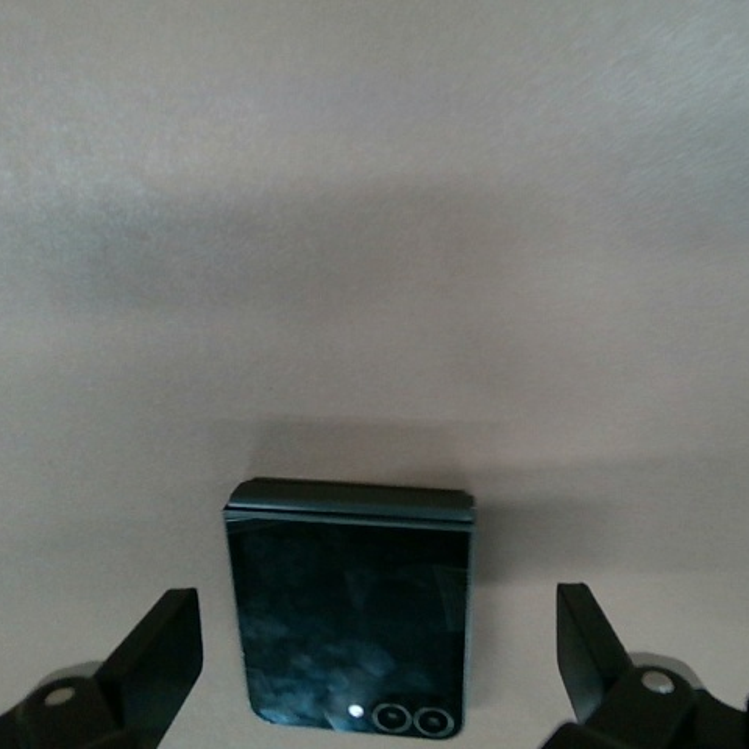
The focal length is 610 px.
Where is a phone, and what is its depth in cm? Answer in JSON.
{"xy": [350, 573], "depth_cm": 16.8}
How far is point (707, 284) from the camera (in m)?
0.15
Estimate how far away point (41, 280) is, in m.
0.17
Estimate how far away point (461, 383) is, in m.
0.17
